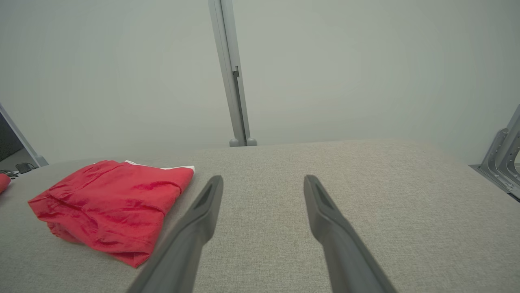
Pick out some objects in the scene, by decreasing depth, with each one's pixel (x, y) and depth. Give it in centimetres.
1. gray metal bracket: [222, 14]; 59.5 cm
2. red folded cloth: [119, 210]; 23.9 cm

